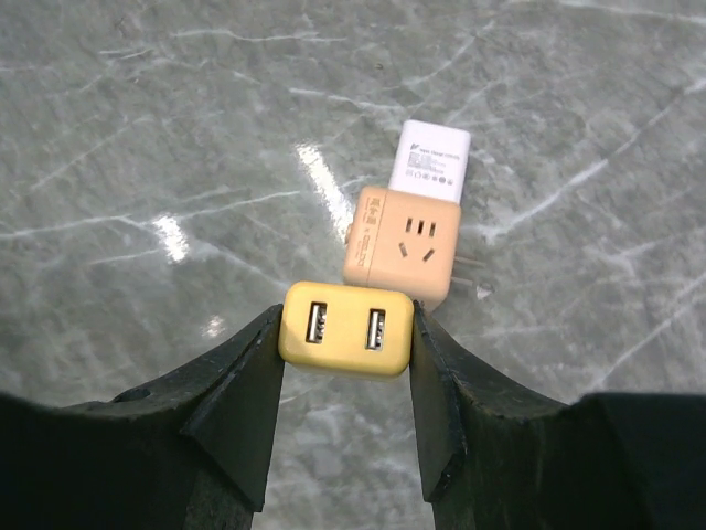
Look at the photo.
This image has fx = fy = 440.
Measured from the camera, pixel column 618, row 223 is twenty-nine centimetres away.
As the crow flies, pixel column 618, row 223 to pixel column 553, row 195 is five centimetres.
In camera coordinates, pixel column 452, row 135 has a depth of twenty-seven centimetres.
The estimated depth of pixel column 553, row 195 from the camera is twenty-nine centimetres.
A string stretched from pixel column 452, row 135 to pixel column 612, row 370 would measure eighteen centimetres.
